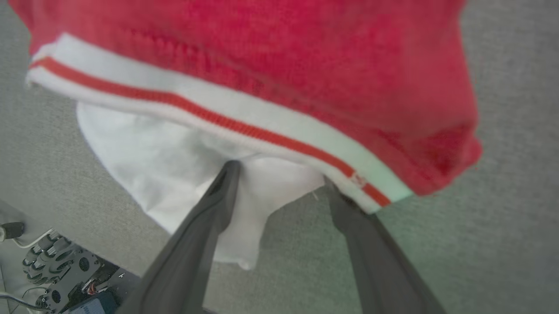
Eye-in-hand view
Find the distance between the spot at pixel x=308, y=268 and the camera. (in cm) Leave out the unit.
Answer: 10.9
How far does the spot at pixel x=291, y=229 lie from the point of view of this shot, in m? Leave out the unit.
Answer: 0.108
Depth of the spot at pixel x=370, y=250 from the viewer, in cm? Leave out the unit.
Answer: 6.5
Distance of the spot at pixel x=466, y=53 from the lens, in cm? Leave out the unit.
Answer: 7.8
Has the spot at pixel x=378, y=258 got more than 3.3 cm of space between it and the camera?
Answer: yep
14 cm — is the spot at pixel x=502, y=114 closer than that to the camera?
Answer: yep
